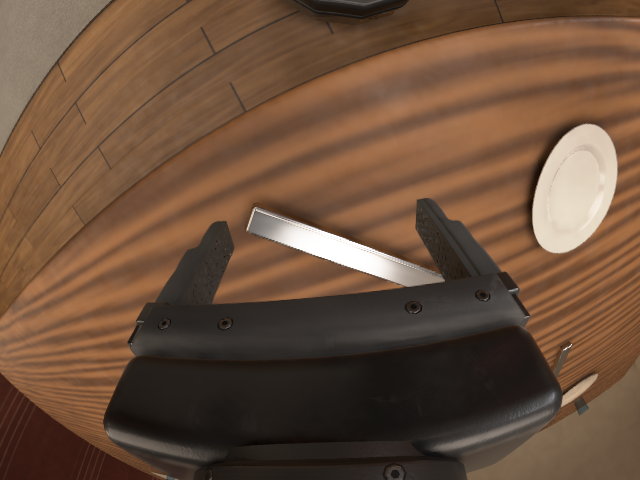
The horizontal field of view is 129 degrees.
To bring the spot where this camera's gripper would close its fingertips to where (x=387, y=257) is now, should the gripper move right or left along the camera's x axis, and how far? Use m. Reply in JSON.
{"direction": "right", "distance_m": 0.085}

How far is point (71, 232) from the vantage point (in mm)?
1192

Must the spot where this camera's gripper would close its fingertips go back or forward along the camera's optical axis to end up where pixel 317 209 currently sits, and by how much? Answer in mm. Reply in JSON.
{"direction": "forward", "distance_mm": 174}

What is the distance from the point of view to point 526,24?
0.680ft

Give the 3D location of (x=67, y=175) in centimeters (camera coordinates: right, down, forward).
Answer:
(-129.4, -33.0, 102.1)

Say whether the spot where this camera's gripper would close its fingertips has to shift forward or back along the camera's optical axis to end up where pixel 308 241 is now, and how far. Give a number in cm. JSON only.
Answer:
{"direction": "forward", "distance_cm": 17.6}

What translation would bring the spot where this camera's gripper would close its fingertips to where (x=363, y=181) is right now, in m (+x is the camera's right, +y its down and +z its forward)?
(0.049, -0.058, 0.156)

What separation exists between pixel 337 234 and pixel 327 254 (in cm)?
2.8

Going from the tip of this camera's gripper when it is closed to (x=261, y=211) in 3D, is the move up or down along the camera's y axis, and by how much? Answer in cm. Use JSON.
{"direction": "up", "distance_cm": 2.3}

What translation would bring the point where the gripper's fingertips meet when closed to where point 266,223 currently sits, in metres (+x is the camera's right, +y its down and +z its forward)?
(-0.064, -0.010, 0.163)

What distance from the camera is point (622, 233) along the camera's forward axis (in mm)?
359

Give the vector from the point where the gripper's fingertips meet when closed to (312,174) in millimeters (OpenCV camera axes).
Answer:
(-10, -65, 152)

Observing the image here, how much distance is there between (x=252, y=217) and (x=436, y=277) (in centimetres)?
25.9

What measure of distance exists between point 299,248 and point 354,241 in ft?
0.222

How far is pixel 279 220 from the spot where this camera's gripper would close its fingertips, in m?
0.169

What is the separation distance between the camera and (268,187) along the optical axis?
32.3cm

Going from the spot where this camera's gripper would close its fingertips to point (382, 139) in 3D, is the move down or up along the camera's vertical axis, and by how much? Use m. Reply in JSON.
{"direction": "up", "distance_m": 0.101}

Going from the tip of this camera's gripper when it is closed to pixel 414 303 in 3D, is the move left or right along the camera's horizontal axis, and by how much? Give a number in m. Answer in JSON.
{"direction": "right", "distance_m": 0.024}

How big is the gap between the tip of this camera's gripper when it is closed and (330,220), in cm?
18.3

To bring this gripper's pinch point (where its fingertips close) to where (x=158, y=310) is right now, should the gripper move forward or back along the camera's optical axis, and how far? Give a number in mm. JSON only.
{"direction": "back", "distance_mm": 85}
